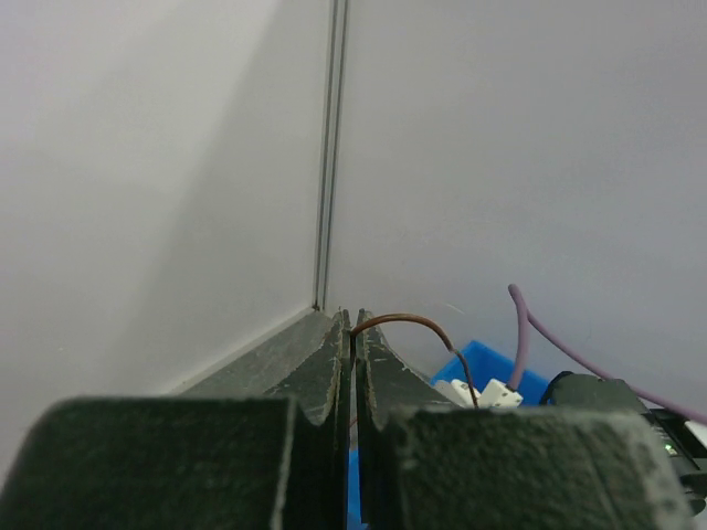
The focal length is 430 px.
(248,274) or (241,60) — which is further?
(248,274)

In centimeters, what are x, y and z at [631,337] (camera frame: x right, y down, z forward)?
(45.8, 12.0, 72.5)

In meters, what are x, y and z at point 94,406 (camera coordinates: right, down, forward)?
(-0.021, 0.011, 0.034)

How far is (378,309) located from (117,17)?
2.486 feet

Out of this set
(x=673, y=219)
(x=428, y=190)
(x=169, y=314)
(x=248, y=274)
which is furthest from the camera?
(x=248, y=274)

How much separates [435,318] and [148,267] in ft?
1.935

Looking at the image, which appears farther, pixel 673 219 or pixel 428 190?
pixel 428 190

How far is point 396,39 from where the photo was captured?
31.52 inches

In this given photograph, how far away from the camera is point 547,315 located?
2.635 ft

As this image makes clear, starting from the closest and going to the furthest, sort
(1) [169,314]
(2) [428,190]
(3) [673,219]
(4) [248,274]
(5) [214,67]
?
(3) [673,219] < (5) [214,67] < (1) [169,314] < (2) [428,190] < (4) [248,274]

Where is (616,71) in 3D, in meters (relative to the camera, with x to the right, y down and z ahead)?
(0.368, -0.280, 0.615)

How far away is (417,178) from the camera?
0.875m

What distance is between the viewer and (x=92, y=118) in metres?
0.584

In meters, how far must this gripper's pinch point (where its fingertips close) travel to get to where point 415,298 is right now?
0.844

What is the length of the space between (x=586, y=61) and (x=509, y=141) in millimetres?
159

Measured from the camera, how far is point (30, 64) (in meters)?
0.511

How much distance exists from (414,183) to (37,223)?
63.5 cm

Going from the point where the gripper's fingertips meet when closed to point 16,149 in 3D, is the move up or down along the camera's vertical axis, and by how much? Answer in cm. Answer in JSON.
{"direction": "up", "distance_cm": 16.4}

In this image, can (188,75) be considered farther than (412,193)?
No

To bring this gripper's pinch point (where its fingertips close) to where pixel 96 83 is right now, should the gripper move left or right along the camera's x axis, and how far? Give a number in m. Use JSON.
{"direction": "left", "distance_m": 0.349}

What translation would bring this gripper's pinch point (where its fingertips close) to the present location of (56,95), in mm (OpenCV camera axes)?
(-382, -236, 393)

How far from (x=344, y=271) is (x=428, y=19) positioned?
582 millimetres

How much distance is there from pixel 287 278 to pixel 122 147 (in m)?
0.499

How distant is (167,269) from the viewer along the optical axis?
765mm

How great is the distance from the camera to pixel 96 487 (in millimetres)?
30

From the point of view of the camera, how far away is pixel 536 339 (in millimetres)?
834

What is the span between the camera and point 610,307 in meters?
0.730
